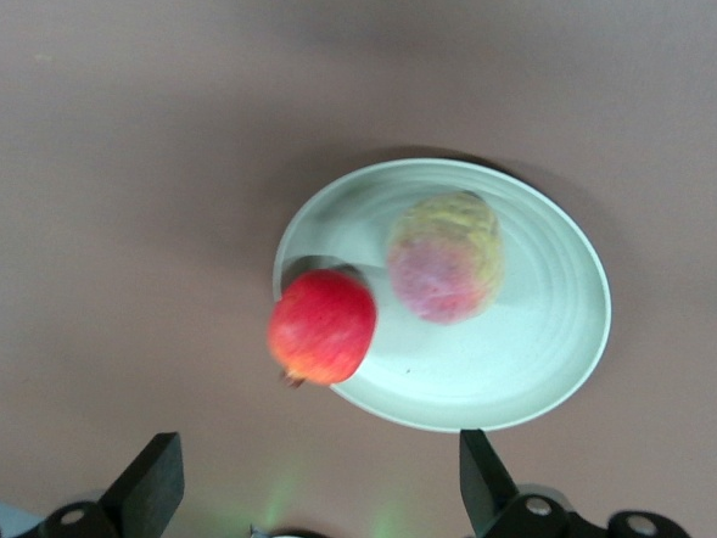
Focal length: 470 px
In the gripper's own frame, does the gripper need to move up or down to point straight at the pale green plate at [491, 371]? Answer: down
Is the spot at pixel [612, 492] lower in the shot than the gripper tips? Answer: Yes
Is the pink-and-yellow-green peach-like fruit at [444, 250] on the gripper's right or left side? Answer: right
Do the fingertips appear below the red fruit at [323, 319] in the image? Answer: Yes
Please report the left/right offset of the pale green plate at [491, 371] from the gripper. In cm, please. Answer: right: 12
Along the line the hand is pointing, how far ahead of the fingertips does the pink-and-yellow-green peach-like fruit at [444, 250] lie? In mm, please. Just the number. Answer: 99
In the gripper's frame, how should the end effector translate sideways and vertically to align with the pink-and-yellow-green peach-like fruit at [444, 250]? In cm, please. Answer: right: 6; up: 6
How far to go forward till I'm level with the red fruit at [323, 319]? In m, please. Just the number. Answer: 0.14
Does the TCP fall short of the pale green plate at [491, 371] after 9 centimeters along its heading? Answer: Yes
